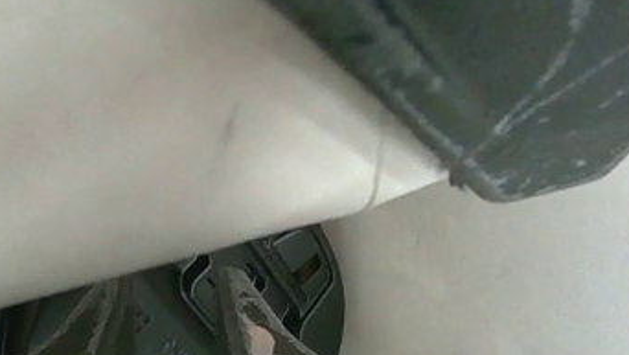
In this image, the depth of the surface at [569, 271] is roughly 25.9 centimeters.
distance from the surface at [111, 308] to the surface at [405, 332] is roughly 17.2 centimeters
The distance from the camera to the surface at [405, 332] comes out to 27.7 centimeters.
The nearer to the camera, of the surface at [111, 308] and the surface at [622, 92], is the surface at [622, 92].
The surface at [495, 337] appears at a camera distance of 26.9 centimeters.
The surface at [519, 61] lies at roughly 5.3 centimeters from the camera.
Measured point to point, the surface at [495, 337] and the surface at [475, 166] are 21.7 centimeters apart.
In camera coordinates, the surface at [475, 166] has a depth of 6.3 centimeters.
